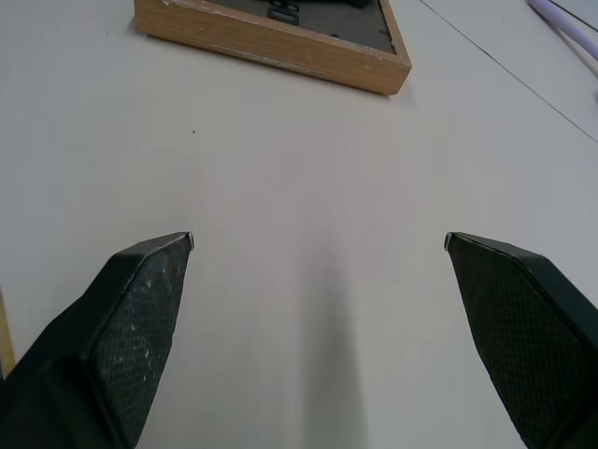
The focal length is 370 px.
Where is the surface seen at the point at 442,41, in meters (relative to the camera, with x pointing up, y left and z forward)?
(0.143, -0.116, 0.287)

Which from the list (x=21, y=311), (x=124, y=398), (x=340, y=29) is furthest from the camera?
(x=340, y=29)

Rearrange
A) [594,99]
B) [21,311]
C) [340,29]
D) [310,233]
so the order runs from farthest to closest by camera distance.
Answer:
[594,99], [340,29], [310,233], [21,311]

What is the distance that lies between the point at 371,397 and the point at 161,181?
11.3 centimetres

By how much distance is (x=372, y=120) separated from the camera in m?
0.21

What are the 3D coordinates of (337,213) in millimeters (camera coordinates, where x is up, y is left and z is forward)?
(5, -19, 165)

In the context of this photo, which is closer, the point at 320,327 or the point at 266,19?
the point at 320,327

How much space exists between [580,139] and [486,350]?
0.25 meters

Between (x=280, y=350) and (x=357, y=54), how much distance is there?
162 millimetres

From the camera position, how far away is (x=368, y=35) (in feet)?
0.72

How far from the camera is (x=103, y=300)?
0.06 m

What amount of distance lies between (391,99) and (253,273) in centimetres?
15.0

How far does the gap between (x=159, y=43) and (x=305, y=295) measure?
156 millimetres

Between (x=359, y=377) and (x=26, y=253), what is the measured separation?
0.12 meters

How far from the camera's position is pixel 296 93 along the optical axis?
206 mm

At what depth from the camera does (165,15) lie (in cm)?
18.4

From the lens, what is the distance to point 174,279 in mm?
87

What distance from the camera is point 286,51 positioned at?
20.2 cm

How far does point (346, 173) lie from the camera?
18.1 cm

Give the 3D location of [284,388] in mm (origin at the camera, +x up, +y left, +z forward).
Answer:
(-53, 3, 119)

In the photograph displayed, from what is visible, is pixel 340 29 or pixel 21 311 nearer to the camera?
pixel 21 311

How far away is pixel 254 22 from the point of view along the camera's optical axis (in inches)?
7.42

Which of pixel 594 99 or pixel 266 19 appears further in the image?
pixel 594 99
